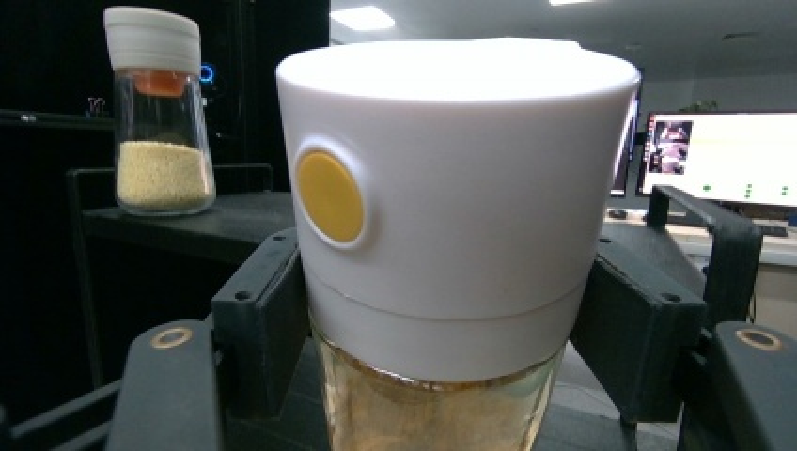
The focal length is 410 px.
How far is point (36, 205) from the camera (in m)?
0.990
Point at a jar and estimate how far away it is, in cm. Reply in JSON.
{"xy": [452, 233], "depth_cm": 6.4}
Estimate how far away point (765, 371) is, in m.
0.062
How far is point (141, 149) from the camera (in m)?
0.245
